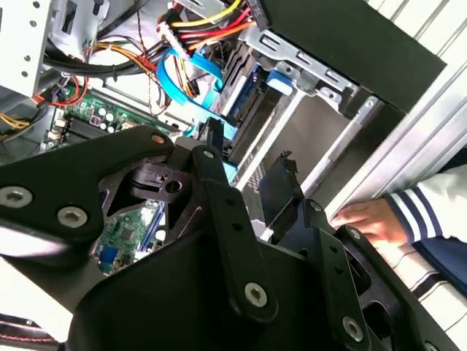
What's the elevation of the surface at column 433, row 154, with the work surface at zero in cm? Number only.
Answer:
0.0
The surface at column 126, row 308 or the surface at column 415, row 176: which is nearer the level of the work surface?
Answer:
surface at column 415, row 176
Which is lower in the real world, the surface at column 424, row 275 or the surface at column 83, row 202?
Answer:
surface at column 424, row 275
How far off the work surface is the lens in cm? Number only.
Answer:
34.1
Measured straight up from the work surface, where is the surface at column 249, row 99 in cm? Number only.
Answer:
14.7
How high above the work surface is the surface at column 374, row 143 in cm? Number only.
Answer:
17.3
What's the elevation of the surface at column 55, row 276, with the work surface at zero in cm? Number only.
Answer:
29.8
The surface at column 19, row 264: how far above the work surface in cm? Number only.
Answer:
29.8
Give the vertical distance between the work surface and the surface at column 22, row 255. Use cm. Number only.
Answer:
29.7
